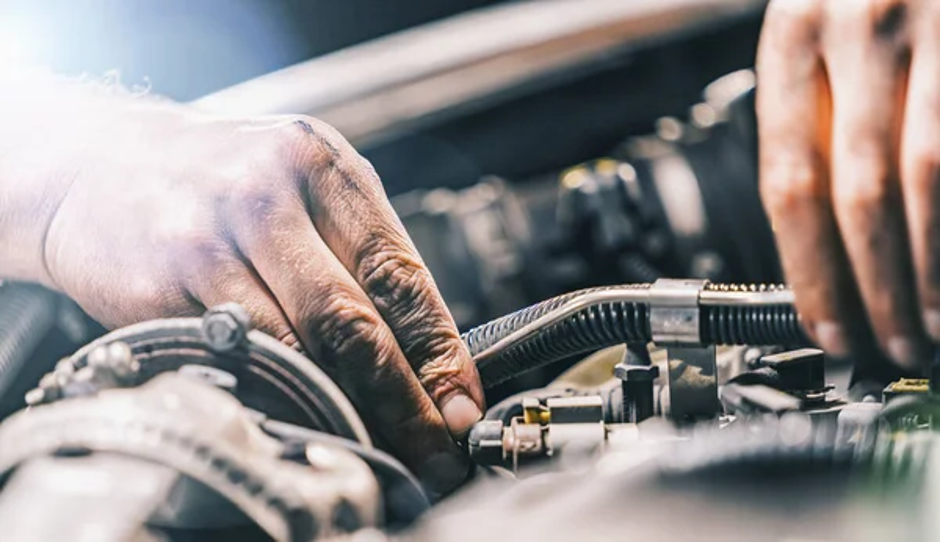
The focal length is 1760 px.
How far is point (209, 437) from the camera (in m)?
0.357
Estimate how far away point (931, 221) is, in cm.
38.7
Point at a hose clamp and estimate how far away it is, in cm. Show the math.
Position in the image: (676, 312)
Opposite edges: (674, 279), (676, 343)
Size in pixels = sqrt((676 - 674)^2 + (343 - 279)^2) = 64 px
Physical size: about 1.6 cm
Distance from the camera = focal length * physical size / size in pixels = 1760 * 1.6 / 64 = 44.0 cm
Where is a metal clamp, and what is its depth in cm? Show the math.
Position in the image: (685, 348)
Opposite edges: (669, 279), (699, 417)
Size in pixels = sqrt((699 - 669)^2 + (417 - 279)^2) = 141 px
Physical size: about 3.5 cm
Distance from the camera = focal length * physical size / size in pixels = 1760 * 3.5 / 141 = 43.7 cm
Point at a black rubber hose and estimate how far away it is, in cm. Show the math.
Position in the image: (621, 331)
Opposite edges: (467, 343), (796, 318)
Size in pixels = sqrt((796 - 467)^2 + (343 - 318)^2) = 330 px
Physical size: about 8.4 cm
Distance from the camera = focal length * physical size / size in pixels = 1760 * 8.4 / 330 = 44.8 cm
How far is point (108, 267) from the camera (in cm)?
52.4
